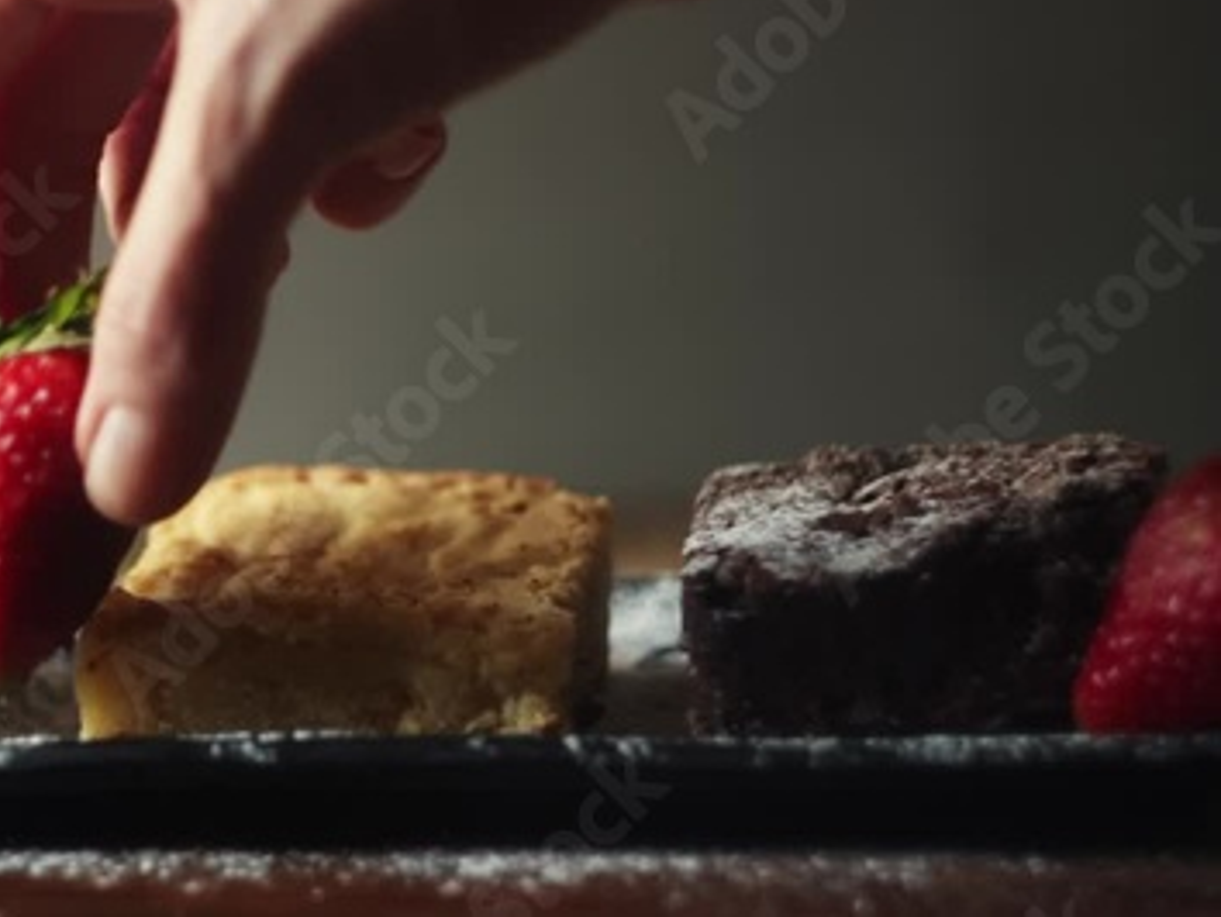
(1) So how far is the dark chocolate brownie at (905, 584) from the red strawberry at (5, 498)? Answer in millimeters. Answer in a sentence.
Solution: The vector from the dark chocolate brownie at (905, 584) to the red strawberry at (5, 498) has a length of 105 mm.
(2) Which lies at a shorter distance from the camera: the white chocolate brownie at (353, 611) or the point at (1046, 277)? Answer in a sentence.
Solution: Of the white chocolate brownie at (353, 611) and the point at (1046, 277), the camera is closer to the white chocolate brownie at (353, 611).
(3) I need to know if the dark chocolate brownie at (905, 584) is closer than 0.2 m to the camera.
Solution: No.
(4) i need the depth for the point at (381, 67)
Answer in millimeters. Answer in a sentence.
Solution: The distance from the camera to the point at (381, 67) is 366 mm.
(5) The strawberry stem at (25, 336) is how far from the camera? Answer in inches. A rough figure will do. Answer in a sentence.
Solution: In camera coordinates, the strawberry stem at (25, 336) has a depth of 17 in.
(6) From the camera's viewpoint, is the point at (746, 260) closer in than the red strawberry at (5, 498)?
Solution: No.
